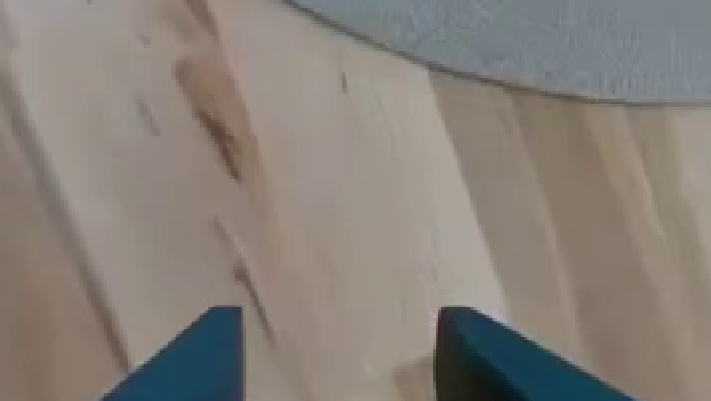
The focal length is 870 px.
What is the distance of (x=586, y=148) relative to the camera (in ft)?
0.713

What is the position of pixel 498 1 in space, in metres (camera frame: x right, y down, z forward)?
(0.034, -0.048, 0.212)

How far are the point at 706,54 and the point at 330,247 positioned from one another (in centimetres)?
10.5

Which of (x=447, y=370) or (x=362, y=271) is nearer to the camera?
(x=447, y=370)

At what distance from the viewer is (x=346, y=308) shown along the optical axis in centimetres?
20.7

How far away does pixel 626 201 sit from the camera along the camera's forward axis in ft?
0.720

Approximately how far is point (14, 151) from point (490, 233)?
0.373ft

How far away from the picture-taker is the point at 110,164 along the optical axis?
0.644 ft

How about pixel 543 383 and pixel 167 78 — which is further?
pixel 167 78

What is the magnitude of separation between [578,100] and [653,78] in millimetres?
20

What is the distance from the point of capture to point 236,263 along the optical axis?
20.2 centimetres

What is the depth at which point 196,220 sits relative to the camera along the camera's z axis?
200 mm

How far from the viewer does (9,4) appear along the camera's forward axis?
0.191 metres

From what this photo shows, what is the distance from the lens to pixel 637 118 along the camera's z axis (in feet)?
0.721

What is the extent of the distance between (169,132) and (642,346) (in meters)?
0.127

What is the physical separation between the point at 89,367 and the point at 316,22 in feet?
0.316

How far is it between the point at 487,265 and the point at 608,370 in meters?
0.040

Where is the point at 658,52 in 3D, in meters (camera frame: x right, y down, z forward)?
(0.074, -0.036, 0.219)

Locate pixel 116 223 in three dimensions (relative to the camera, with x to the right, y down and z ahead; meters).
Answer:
(-0.055, 0.005, 0.196)

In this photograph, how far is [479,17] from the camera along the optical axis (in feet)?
0.692

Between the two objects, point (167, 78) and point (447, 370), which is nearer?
point (447, 370)
